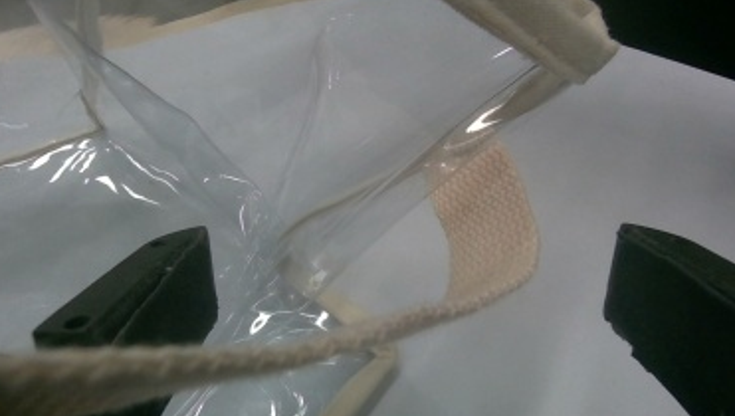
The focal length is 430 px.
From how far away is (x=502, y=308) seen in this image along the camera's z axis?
0.209 meters

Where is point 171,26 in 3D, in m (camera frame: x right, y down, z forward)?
(-0.190, -0.175, 0.417)

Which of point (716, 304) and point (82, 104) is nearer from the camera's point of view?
point (716, 304)

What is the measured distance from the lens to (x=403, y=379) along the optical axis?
0.573ft

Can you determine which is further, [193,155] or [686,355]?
[193,155]

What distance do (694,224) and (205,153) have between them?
318 mm

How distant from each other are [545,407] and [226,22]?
17.29 inches

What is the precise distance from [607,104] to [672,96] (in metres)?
0.088

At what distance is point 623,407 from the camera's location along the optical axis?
0.177m

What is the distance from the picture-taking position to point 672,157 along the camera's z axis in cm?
33.8

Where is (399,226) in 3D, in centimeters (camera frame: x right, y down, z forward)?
(1.8, 1.1, 24.3)

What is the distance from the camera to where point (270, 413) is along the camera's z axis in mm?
154

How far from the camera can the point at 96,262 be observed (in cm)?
19.9

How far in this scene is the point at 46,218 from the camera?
216 millimetres

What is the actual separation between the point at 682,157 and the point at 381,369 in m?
0.316

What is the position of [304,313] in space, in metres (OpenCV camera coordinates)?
(-0.028, 0.046, 0.187)

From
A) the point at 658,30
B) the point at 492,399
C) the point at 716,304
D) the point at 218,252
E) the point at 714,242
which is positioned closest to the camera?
the point at 716,304

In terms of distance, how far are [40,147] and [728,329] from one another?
0.321 meters

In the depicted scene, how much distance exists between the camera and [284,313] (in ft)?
0.596

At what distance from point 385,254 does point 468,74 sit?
0.258 m

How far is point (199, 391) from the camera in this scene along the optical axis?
0.513 feet

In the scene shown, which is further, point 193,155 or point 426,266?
point 193,155

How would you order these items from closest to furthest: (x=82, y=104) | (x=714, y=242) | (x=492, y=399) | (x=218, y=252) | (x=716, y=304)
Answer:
(x=716, y=304), (x=492, y=399), (x=218, y=252), (x=714, y=242), (x=82, y=104)
